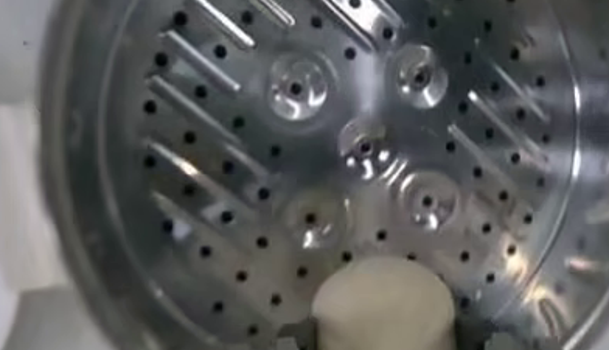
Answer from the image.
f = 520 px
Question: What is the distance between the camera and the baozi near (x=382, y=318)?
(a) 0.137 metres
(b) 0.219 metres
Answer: b

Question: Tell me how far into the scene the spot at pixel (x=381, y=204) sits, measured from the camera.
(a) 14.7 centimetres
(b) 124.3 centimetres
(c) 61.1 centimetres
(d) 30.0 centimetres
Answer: d

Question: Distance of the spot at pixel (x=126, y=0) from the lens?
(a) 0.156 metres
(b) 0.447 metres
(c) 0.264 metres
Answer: c

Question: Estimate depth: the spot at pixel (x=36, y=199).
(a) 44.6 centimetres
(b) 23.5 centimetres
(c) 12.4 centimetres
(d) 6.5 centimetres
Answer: b

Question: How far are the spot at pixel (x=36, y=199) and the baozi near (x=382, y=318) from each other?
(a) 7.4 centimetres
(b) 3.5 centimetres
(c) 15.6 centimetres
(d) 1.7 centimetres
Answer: c

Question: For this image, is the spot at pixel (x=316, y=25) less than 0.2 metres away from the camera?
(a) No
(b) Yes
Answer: a

